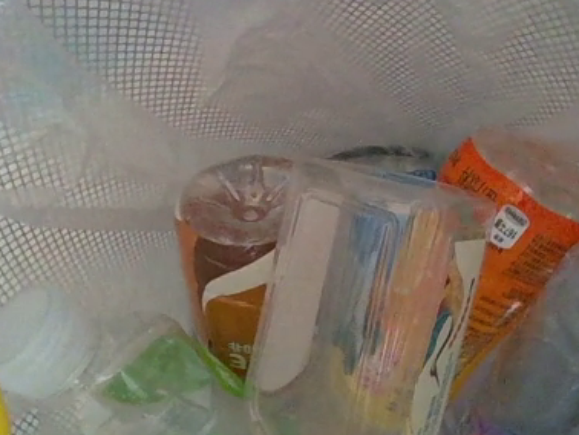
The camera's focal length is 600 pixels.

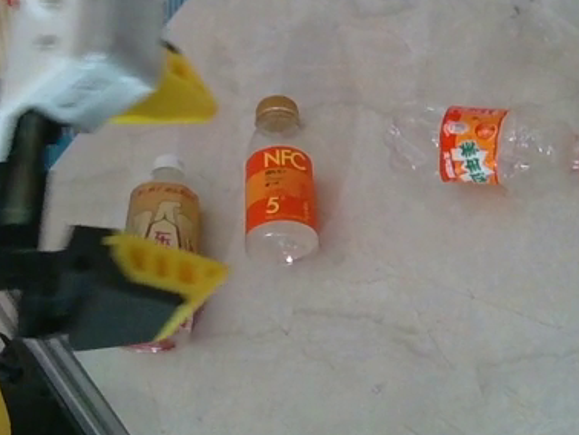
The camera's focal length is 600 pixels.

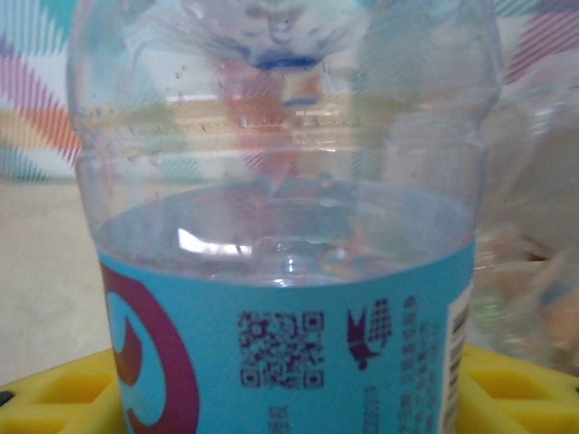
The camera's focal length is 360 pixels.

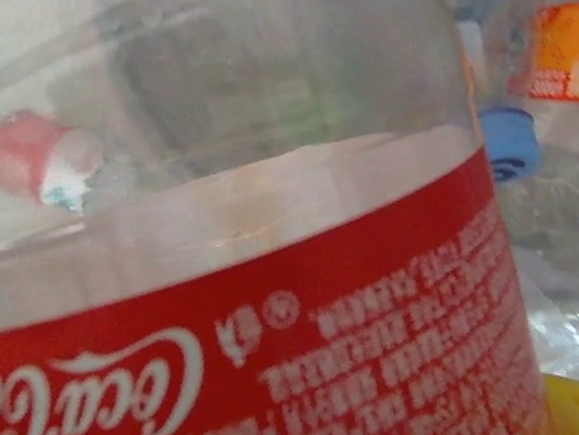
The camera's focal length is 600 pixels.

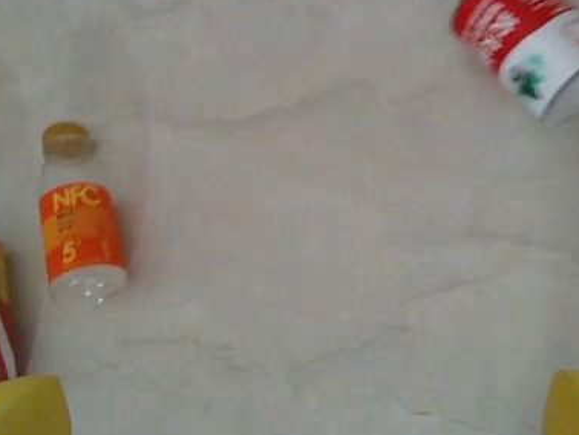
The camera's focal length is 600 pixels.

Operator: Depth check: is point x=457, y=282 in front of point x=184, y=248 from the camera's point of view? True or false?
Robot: true
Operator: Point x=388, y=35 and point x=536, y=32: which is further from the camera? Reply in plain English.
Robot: Point x=388, y=35, it's more distant.
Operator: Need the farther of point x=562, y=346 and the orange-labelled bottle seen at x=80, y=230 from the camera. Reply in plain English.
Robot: The orange-labelled bottle seen at x=80, y=230, by depth.
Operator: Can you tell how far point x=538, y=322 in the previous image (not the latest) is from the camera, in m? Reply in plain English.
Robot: The camera is 0.151 meters from point x=538, y=322 in the previous image (not the latest).
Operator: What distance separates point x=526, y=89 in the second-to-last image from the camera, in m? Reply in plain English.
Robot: 0.230 meters.
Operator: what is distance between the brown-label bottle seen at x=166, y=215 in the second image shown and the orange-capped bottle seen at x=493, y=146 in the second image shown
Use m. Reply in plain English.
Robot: My estimate is 0.278 meters.
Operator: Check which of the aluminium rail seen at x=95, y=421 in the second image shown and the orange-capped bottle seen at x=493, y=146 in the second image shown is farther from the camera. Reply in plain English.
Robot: The aluminium rail is deeper.
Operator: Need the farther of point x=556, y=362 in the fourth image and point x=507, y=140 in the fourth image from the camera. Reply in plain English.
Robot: That would be point x=507, y=140 in the fourth image.
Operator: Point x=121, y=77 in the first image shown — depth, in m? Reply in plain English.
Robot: Around 0.186 meters.
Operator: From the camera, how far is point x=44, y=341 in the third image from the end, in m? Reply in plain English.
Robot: Approximately 0.520 meters.
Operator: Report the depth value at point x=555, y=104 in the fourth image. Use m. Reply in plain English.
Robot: Approximately 0.223 meters.
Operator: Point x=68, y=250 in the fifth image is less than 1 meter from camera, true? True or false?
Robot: true
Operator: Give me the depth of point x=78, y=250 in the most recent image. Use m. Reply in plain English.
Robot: I'd say 0.455 meters.
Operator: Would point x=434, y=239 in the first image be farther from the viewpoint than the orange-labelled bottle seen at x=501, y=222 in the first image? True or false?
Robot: false
